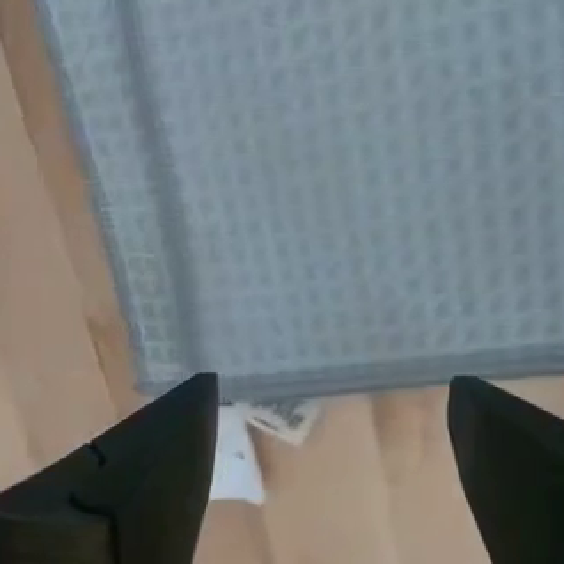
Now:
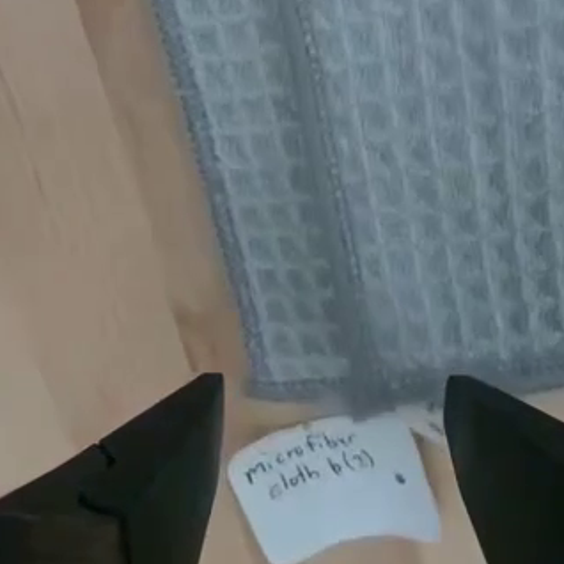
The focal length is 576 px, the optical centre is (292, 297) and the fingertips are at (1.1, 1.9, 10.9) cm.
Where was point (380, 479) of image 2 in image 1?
[225, 456]
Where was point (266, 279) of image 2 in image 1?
[146, 310]
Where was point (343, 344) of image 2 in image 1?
[192, 355]
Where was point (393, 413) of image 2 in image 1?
[231, 407]
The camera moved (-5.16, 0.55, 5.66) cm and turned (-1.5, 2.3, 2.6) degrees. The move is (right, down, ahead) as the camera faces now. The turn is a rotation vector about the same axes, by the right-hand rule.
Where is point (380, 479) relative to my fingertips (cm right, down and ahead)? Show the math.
In image 1: (225, 456)
Lens distortion: small
Without the rotation = (225, 456) rotated by (1.5, -2.3, -2.6) degrees = (209, 444)
Disparity in x = 209 - 380 = -171 px
Pixels from centre = 209 - 292 = -83 px
Depth = (focal length * move right - pixels from centre * move ahead) / disparity = (576 * (-5.16) - (-83) * 5.66) / (-171) = (-2972.16 - (-469.78)) / (-171) = -2502.38 / (-171) = 14.6 cm
Right of the camera = (x - centre x) * depth / focal length = (380 - 292) * 14.6 / 576 = 2.2 cm
Down from the camera = (y - centre y) * depth / focal length = (479 - 297) * 14.6 / 576 = 4.6 cm
From the fingertips = (right, down, depth) - fingertips = (2.2, 4.6, 14.6) - (1.1, 1.9, 10.9) = (1.1, 2.7, 3.7) cm
Between the fingers? no
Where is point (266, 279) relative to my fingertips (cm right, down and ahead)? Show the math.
In image 1: (146, 310)
Lens distortion: small
Without the rotation = (146, 310) rotated by (1.5, -2.3, -2.6) degrees = (122, 302)
Disparity in x = 122 - 266 = -144 px
Pixels from centre = 122 - 292 = -170 px
Depth = (focal length * move right - pixels from centre * move ahead) / disparity = (576 * (-5.16) - (-170) * 5.66) / (-144) = (-2972.16 - (-962.2)) / (-144) = -2009.96 / (-144) = 14.0 cm
Right of the camera = (x - centre x) * depth / focal length = (266 - 292) * 14.0 / 576 = -0.6 cm
Down from the camera = (y - centre y) * depth / focal length = (279 - 297) * 14.0 / 576 = -0.4 cm
From the fingertips = (right, down, depth) - fingertips = (-0.6, -0.4, 14.0) - (1.1, 1.9, 10.9) = (-1.7, -2.3, 3.1) cm
Between the fingers? no
